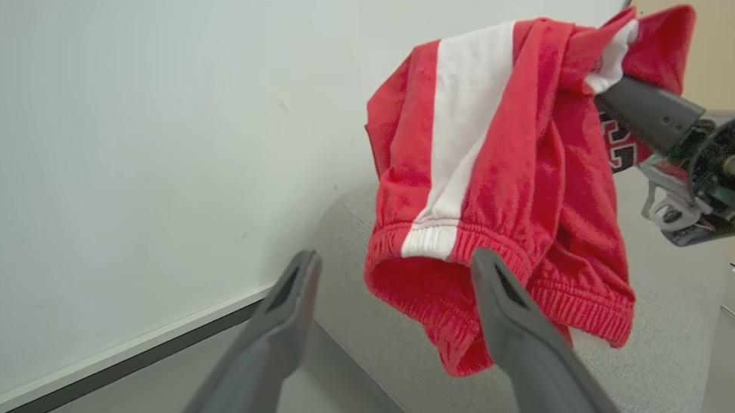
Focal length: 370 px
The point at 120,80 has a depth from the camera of 44.6 centimetres.
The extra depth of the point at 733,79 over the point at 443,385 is 53.0 centimetres.
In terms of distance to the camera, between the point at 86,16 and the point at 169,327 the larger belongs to the point at 169,327.
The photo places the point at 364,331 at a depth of 53.1 centimetres.
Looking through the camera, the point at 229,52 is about 51.6 centimetres away.
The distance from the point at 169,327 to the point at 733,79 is 152.8 centimetres.
